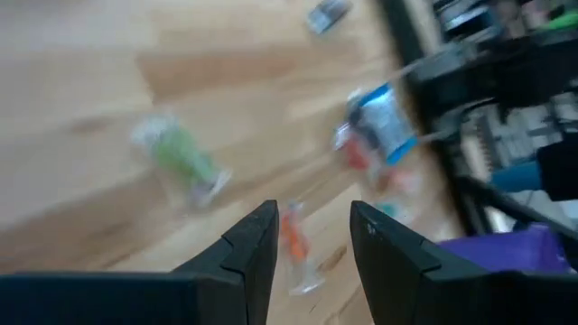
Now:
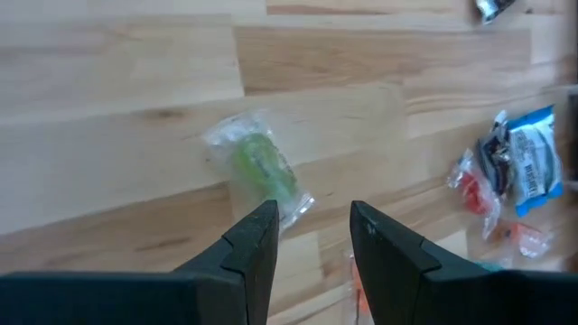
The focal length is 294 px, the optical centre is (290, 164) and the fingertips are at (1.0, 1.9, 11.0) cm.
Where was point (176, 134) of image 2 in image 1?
[103, 137]
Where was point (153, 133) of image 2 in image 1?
[82, 138]
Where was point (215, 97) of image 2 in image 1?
[130, 105]
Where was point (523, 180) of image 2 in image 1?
[384, 137]
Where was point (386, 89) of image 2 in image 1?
[265, 87]
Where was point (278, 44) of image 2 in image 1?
[173, 61]
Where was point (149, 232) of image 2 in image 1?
[93, 221]
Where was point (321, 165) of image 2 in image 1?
[229, 148]
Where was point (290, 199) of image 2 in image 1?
[210, 176]
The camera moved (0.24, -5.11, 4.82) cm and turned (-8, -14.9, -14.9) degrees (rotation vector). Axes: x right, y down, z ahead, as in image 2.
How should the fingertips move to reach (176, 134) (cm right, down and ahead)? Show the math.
In image 1: (103, 137)
Lens distortion: small
Corrected for the turn = (103, 137) rotated by (8, 14.9, 14.9) degrees = (209, 66)
Parallax in y = 66 - 134 = -68 px
Pixels from centre = 66 - 164 = -98 px
Depth = (focal length * move down - pixels from centre * move ahead) / parallax = (294 * (-5.11) - (-98) * 4.82) / (-68) = (-1502.34 - (-472.36)) / (-68) = -1029.98 / (-68) = 15.1 cm
Right of the camera = (x - centre x) * depth / focal length = (176 - 290) * 15.1 / 294 = -5.9 cm
Down from the camera = (y - centre y) * depth / focal length = (134 - 164) * 15.1 / 294 = -1.5 cm
From the fingertips = (right, down, depth) - fingertips = (-5.9, -1.5, 15.1) - (1.0, 1.9, 11.0) = (-6.9, -3.4, 4.1) cm
Between the fingers? no
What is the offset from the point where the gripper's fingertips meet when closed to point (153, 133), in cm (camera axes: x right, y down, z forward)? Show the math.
In image 1: (82, 138)
Lens distortion: small
Corrected for the turn = (82, 138) rotated by (8, 14.9, 14.9) degrees = (192, 63)
Parallax in y = 63 - 133 = -70 px
Pixels from centre = 63 - 164 = -101 px
Depth = (focal length * move down - pixels from centre * move ahead) / parallax = (294 * (-5.11) - (-101) * 4.82) / (-70) = (-1502.34 - (-486.82)) / (-70) = -1015.52 / (-70) = 14.5 cm
Right of the camera = (x - centre x) * depth / focal length = (153 - 290) * 14.5 / 294 = -6.8 cm
Down from the camera = (y - centre y) * depth / focal length = (133 - 164) * 14.5 / 294 = -1.5 cm
From the fingertips = (right, down, depth) - fingertips = (-6.8, -1.5, 14.5) - (1.0, 1.9, 11.0) = (-7.8, -3.4, 3.5) cm
Between the fingers? no
